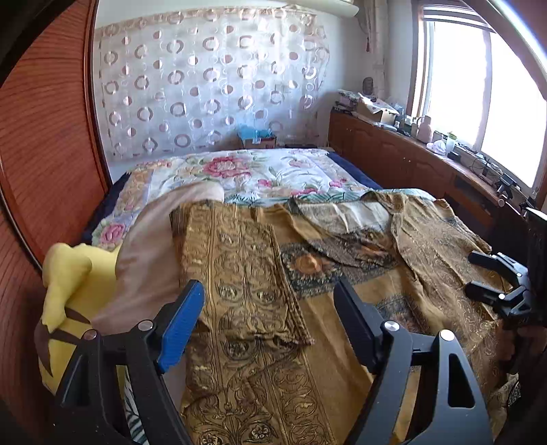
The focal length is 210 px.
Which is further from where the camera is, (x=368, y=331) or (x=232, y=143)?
(x=232, y=143)

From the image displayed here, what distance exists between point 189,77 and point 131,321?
1.946 m

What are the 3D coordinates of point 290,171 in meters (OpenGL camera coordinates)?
(0.123, 0.327, -1.125)

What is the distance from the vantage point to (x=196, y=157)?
48.02 inches

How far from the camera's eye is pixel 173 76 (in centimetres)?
132.2

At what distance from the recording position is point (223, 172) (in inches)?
42.26

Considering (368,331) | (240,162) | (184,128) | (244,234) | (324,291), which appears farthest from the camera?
(184,128)

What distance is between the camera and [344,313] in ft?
0.304

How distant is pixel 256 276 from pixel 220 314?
0.219ft

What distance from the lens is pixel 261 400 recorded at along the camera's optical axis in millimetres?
136

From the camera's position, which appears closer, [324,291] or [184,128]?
[324,291]

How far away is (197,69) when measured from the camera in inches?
53.36

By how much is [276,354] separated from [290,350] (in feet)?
0.046

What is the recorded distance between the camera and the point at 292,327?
0.634 ft

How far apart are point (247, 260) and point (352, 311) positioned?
0.171 meters

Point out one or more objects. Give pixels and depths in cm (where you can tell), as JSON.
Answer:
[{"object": "window", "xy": [485, 99]}, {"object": "bed", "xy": [274, 171], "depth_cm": 111.0}]

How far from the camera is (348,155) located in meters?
1.911

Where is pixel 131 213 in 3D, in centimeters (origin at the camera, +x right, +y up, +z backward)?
(-52.7, 6.9, -68.8)
